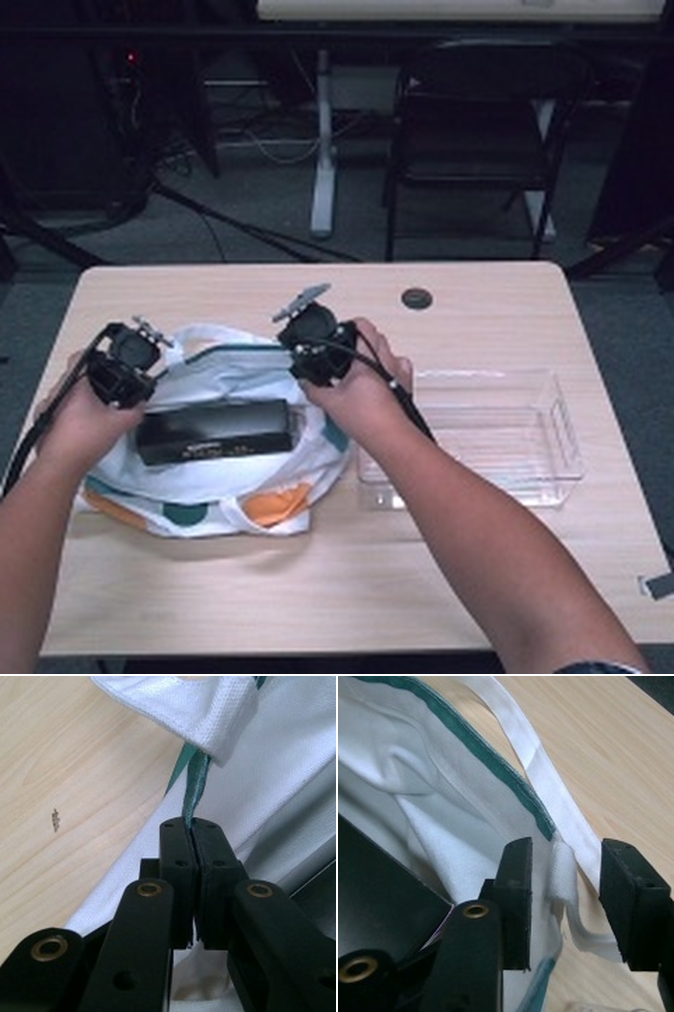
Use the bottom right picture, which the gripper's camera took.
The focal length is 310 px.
Prompt: Depth of the teal hem near (524, 794) from the viewer?
Response: ~12.2 cm.

Prompt: What's the depth to point (353, 818)?
Response: ~22.5 cm.

Prompt: Need to know the nearer one: point (526, 694) or point (431, 882).
Response: Point (431, 882).

Prompt: Give me the range from the camera to point (564, 951).
Response: ~20.6 cm.

